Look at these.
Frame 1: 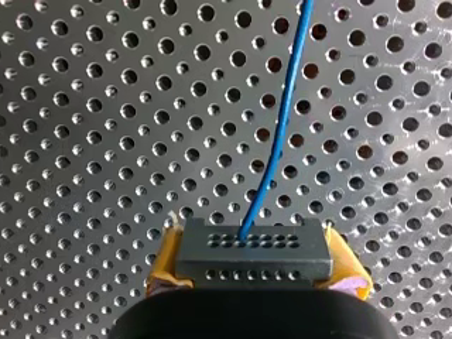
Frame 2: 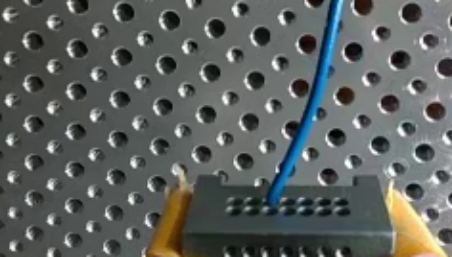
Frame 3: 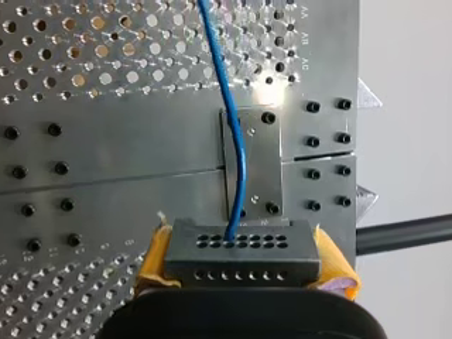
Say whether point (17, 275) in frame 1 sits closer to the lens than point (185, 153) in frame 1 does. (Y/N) N
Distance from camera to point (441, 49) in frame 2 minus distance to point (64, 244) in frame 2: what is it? Roughly -70 mm.
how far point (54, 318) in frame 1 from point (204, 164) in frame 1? Straight line: 174 mm.
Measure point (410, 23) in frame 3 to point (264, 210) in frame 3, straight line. Roughly 212 mm.
